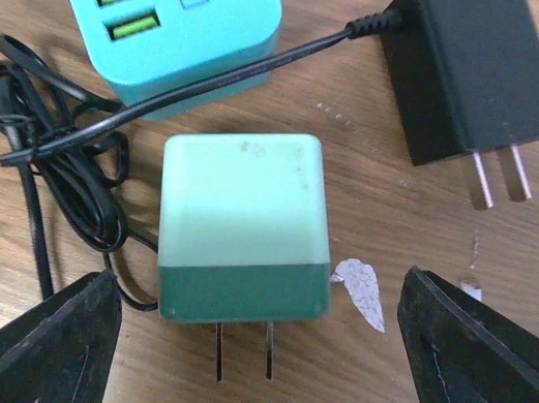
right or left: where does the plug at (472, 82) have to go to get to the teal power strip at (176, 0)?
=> left
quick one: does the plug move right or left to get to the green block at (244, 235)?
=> left
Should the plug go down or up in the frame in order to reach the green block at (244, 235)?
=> down
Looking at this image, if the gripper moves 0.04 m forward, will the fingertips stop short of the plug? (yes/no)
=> no
